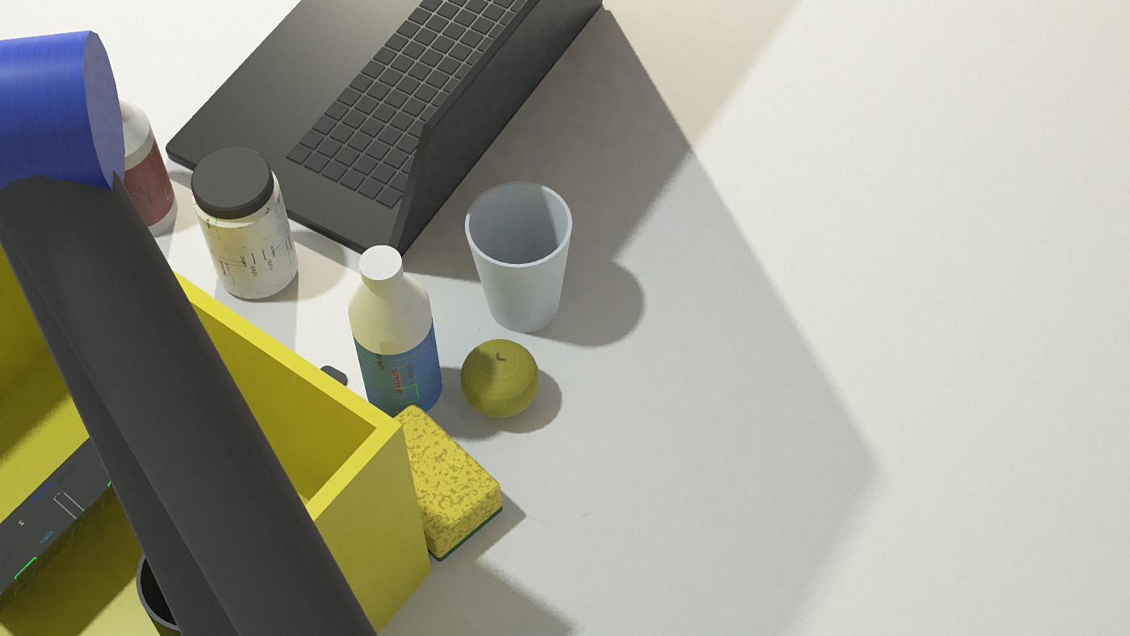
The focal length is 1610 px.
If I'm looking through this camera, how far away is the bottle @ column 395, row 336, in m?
1.15 metres

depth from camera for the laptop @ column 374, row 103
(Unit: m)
1.43 metres

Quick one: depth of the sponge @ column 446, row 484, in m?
1.19 metres

